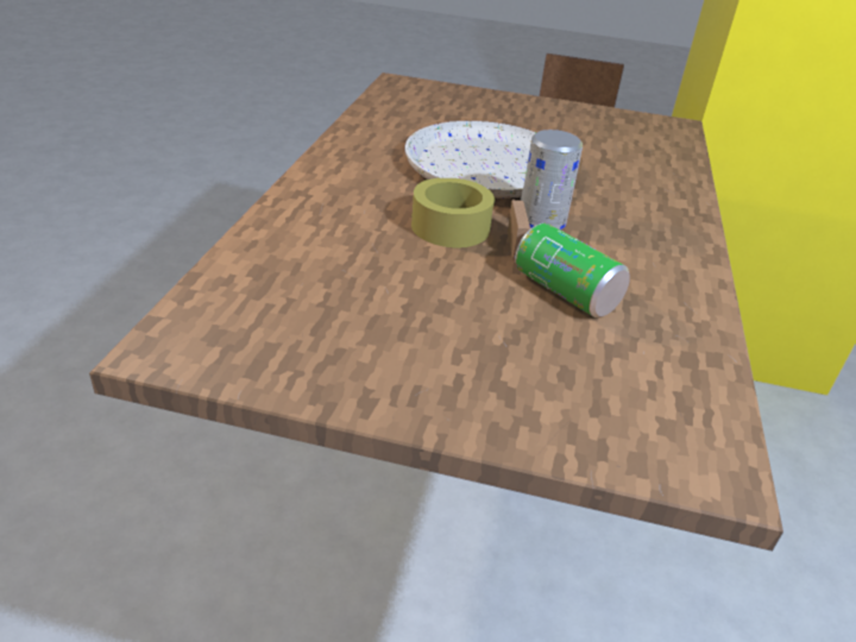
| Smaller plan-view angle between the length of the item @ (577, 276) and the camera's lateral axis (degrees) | 49 |
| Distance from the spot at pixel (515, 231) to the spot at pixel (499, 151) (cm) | 31.4 |
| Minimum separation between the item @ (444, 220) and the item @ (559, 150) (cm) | 4.5 |
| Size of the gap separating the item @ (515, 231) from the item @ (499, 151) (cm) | 7.1 |
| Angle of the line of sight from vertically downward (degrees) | 54 |
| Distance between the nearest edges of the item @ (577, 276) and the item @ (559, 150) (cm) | 7.4 |
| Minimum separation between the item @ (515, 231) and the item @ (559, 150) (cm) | 1.5 |
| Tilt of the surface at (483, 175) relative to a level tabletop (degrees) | 0 |
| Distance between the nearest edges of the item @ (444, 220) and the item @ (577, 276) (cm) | 8.0 |
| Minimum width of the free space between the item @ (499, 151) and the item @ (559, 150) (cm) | 1.9 |
